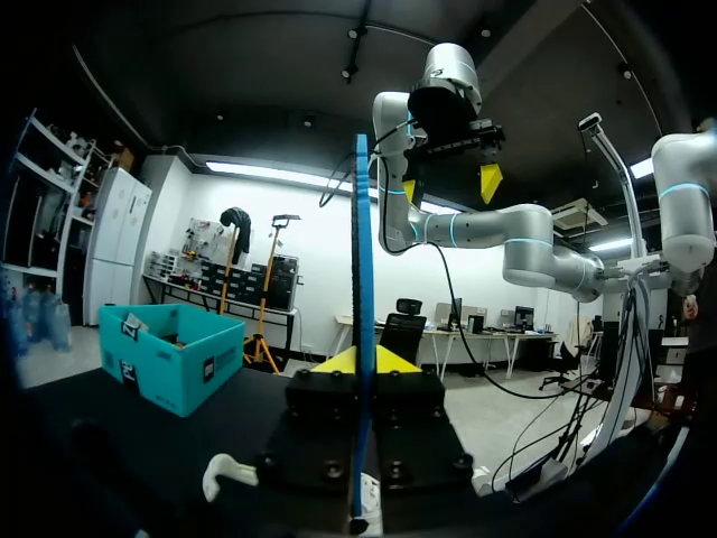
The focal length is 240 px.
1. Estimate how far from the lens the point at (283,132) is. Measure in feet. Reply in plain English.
Approximately 9.7 feet.
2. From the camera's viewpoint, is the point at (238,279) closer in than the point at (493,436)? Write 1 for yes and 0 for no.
0
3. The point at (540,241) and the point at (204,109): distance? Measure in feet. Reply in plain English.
Somewhere around 13.6 feet.
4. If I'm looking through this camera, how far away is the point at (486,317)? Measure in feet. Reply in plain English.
Maybe 11.8 feet.
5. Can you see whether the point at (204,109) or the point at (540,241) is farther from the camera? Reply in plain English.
The point at (204,109) is further.
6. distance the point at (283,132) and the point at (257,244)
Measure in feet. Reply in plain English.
About 5.6 feet, straight-line.
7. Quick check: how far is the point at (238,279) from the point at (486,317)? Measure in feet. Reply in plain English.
Roughly 12.7 feet.
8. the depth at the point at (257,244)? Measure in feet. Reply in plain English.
The depth is 10.1 feet.
